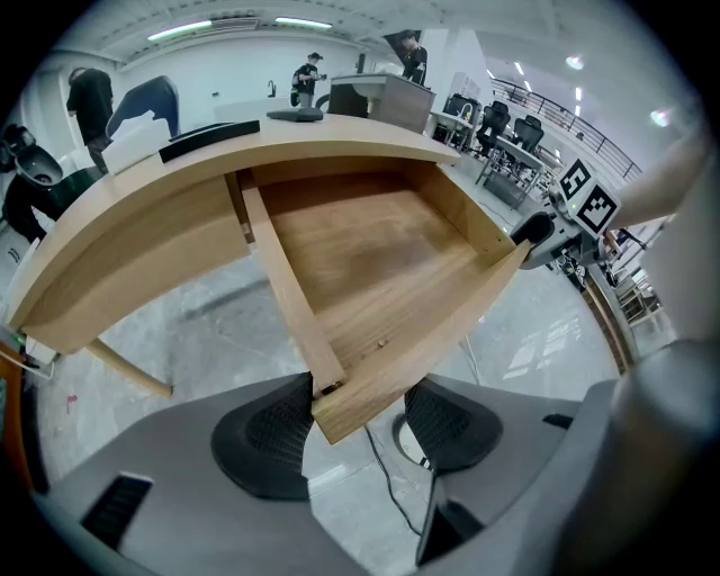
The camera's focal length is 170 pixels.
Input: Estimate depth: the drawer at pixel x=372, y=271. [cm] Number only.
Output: 20.0
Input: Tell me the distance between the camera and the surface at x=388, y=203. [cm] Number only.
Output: 27.3
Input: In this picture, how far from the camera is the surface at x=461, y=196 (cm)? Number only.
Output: 25.7
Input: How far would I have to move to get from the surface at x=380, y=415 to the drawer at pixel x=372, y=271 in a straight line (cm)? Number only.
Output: 39.8
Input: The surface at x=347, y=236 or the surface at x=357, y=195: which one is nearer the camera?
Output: surface at x=347, y=236
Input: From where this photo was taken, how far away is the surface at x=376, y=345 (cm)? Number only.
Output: 15.7
